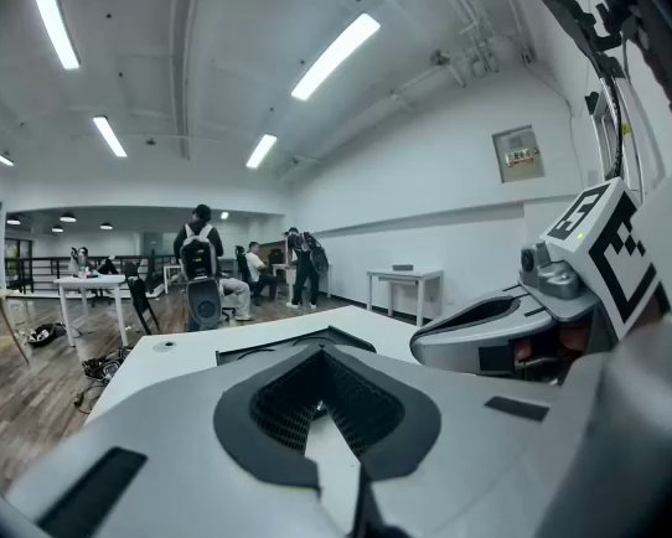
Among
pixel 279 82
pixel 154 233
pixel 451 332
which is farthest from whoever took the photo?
pixel 154 233

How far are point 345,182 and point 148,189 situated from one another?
4175mm

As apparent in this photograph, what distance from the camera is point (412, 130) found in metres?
2.117

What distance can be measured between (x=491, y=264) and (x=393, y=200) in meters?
1.504

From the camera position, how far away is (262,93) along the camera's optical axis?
192.3 centimetres

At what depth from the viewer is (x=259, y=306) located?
10.571 feet

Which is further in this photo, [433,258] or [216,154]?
[216,154]

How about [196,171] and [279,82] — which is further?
[196,171]

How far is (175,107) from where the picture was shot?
1.616 m

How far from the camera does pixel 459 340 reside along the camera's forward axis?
114 mm

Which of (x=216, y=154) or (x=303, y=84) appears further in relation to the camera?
(x=216, y=154)

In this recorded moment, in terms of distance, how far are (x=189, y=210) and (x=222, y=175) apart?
1173 mm

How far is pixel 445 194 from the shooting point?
1.981 m

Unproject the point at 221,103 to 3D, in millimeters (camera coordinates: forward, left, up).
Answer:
(1931, 1716, 2536)

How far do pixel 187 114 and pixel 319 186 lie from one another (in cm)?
285.0

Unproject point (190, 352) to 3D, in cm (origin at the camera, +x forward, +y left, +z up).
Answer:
(37.1, 35.6, -21.7)

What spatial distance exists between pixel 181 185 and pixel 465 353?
495.0 centimetres

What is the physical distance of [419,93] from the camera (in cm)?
183.3

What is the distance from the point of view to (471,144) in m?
1.623

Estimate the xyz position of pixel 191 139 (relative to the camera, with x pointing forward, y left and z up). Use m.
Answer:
(2.578, 2.828, 2.554)

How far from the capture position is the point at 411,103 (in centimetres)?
201.7

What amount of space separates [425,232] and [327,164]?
8.061ft

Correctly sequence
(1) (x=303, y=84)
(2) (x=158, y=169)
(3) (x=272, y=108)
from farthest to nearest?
(2) (x=158, y=169) → (3) (x=272, y=108) → (1) (x=303, y=84)
